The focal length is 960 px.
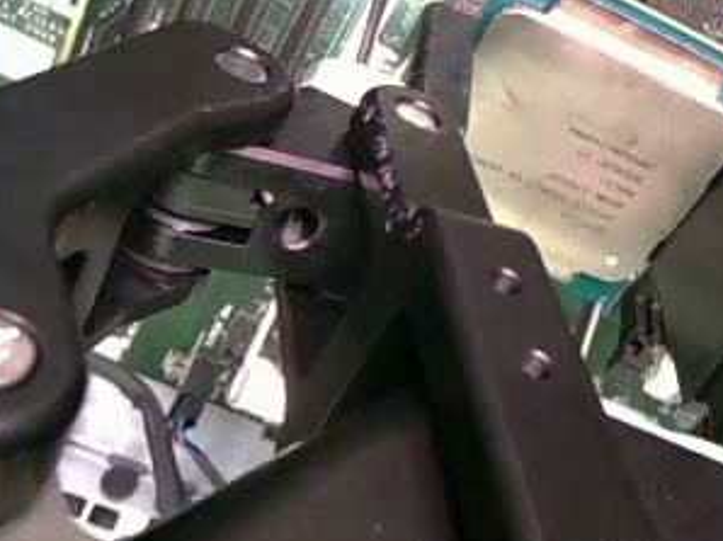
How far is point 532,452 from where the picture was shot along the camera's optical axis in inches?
2.70

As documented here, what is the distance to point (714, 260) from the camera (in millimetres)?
136

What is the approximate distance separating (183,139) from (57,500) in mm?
37

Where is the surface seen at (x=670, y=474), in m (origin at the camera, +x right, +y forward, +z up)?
(0.027, 0.084, -0.018)

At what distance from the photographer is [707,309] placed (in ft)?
0.438

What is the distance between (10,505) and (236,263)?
0.043 m

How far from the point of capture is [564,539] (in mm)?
63

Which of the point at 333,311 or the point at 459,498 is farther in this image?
the point at 333,311

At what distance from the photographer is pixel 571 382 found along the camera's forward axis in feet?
0.252

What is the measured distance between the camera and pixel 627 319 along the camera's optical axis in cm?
21.2

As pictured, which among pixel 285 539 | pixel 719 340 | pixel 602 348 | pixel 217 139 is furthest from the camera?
pixel 602 348

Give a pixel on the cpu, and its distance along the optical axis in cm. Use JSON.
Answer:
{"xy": [607, 144], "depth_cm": 14.0}

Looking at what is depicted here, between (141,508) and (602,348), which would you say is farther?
(141,508)

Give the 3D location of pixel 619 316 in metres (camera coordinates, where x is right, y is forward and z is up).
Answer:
(0.059, 0.216, -0.011)

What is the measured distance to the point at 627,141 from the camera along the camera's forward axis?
0.139 metres

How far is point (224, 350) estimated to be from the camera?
9.81 inches

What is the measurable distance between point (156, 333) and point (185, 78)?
0.517 feet

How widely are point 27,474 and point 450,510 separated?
1.10 inches
